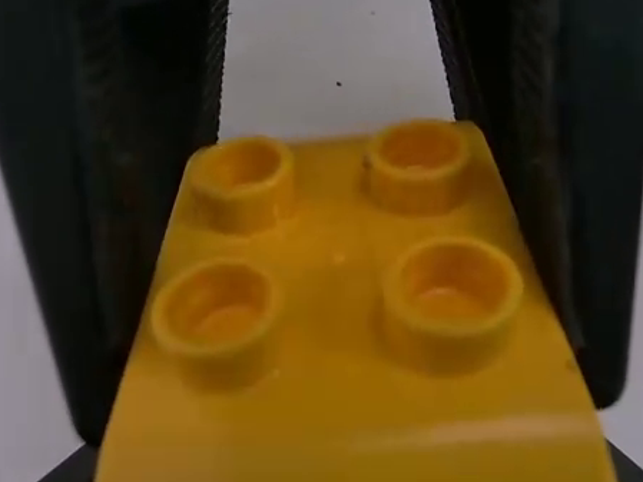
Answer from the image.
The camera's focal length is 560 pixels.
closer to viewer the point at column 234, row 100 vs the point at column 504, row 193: The point at column 504, row 193.
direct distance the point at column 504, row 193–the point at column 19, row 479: 9.5 cm.
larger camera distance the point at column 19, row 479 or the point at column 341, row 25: The point at column 341, row 25.
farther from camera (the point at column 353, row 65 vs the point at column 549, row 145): The point at column 353, row 65.
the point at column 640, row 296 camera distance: 11.9 cm.
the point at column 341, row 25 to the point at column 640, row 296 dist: 12.1 cm.
